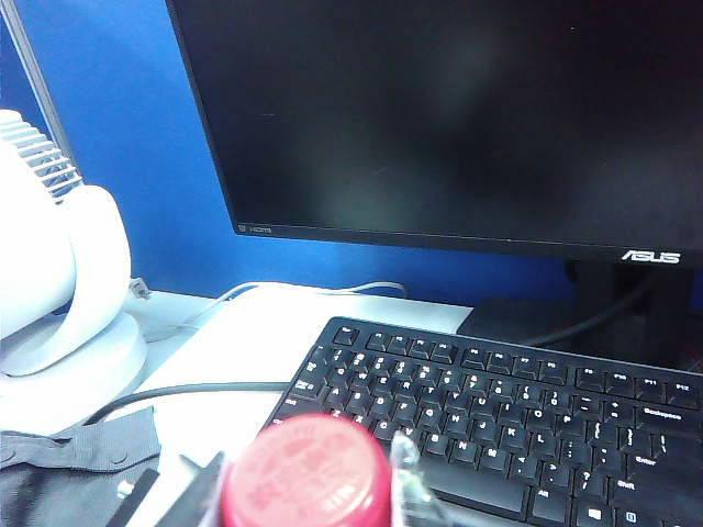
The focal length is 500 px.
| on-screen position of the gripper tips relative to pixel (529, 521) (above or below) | above |
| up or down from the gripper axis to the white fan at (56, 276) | down |
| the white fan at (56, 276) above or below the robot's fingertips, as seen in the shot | above |
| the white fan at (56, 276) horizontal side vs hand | left |
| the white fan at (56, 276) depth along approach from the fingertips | 31.3 cm |
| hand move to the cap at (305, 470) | left by 0.1 cm; down by 0.1 cm; back by 0.3 cm |
